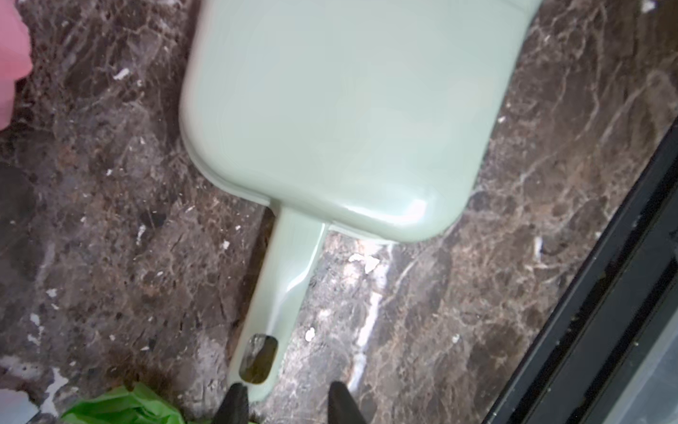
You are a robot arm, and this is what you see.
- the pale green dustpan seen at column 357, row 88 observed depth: 0.11 m.
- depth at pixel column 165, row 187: 0.12 m.
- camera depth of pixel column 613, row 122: 0.17 m.
